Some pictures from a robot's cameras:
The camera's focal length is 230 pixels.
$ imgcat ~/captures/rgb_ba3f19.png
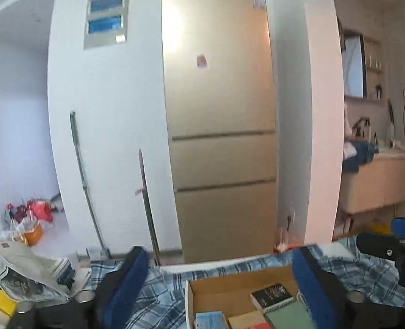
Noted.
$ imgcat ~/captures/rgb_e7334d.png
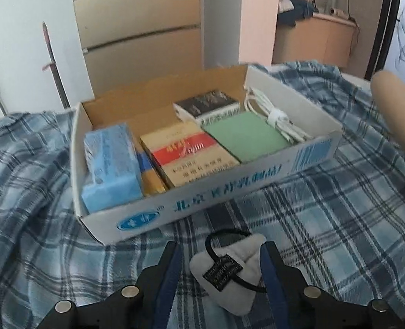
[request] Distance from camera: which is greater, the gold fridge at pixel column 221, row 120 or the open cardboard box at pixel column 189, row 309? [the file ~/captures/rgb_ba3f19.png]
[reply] The gold fridge
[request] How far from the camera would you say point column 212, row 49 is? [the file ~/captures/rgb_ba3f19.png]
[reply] Approximately 99.8 centimetres
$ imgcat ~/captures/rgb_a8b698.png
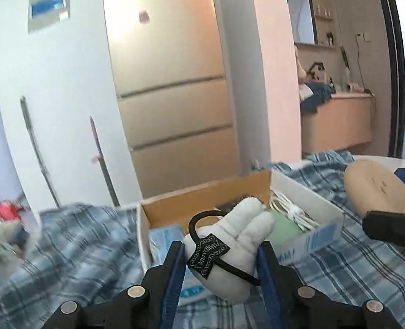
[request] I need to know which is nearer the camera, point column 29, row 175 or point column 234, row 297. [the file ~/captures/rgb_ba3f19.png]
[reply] Point column 234, row 297
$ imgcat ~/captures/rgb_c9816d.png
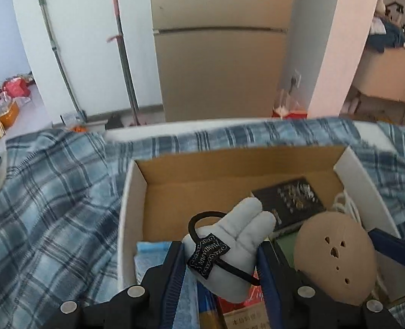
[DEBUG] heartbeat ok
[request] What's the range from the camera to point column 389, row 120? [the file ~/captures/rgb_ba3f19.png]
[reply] Approximately 165.2 centimetres
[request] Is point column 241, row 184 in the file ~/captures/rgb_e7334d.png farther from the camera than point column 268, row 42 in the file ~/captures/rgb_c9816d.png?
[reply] No
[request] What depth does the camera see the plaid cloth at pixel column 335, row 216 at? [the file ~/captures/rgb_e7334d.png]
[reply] Approximately 17.3 centimetres
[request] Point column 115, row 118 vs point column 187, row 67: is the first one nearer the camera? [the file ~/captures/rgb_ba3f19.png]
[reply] No
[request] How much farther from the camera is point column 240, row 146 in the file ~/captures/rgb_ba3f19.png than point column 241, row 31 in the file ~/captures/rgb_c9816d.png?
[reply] 31.8 centimetres
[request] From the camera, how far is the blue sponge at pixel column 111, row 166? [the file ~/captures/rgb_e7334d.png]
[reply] Approximately 14.9 centimetres
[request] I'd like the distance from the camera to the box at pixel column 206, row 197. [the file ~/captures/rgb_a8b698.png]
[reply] Approximately 38.4 centimetres
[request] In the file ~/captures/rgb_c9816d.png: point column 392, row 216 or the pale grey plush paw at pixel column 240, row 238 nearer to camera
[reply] The pale grey plush paw at pixel column 240, row 238
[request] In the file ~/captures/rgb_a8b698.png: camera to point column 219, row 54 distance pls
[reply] Approximately 103.6 centimetres
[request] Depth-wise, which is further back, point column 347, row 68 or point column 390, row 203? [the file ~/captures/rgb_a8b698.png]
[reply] Point column 347, row 68
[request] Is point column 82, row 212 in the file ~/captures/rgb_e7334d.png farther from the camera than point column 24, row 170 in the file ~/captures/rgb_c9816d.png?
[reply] No
